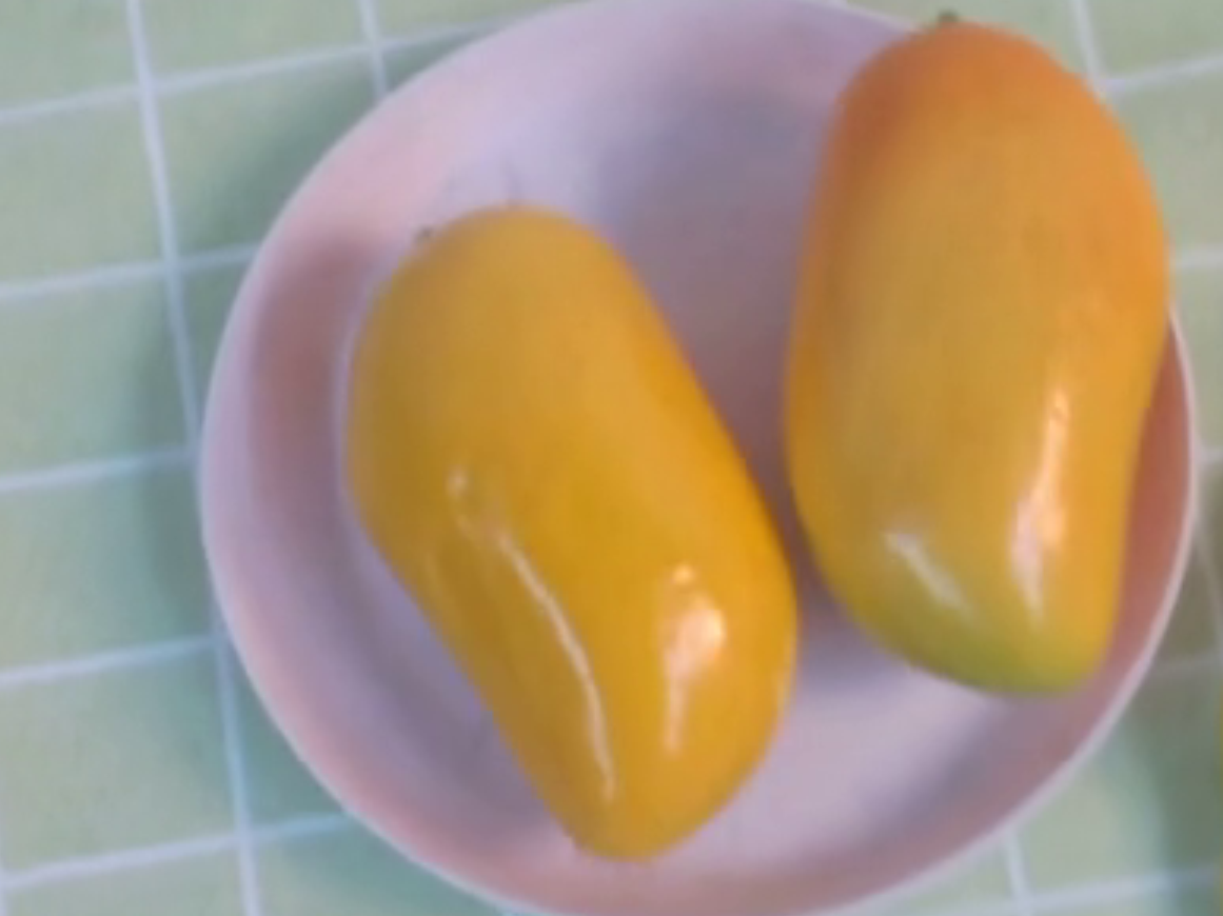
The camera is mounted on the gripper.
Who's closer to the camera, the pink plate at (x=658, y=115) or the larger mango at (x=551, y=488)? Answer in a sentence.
The larger mango is the nearer one.
